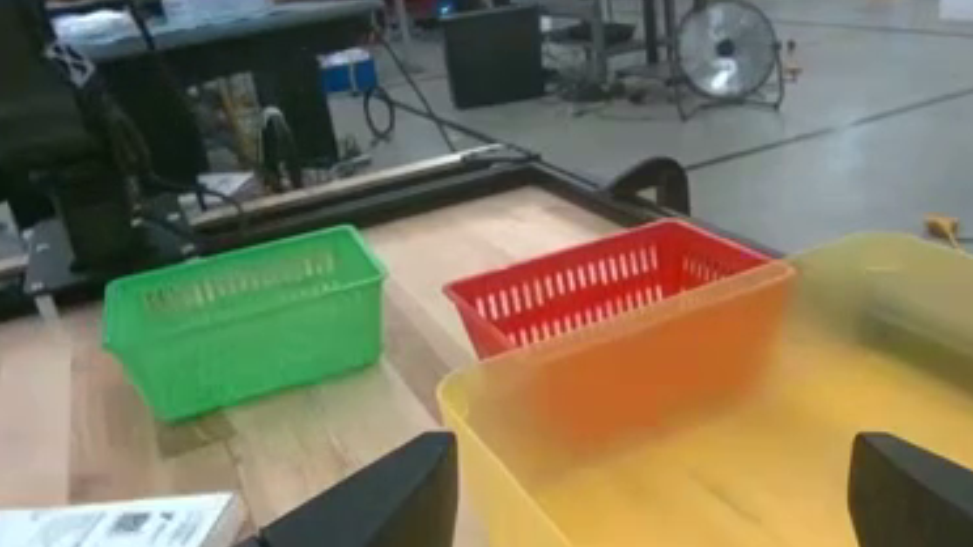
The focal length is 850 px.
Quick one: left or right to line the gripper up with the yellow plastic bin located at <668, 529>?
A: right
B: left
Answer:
A: right
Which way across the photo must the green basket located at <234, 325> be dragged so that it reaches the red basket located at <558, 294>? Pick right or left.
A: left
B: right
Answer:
B: right
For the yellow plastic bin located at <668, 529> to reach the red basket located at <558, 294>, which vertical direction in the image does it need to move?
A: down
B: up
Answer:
B: up
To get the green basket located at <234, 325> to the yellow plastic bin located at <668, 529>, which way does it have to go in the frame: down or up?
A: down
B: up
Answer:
A: down
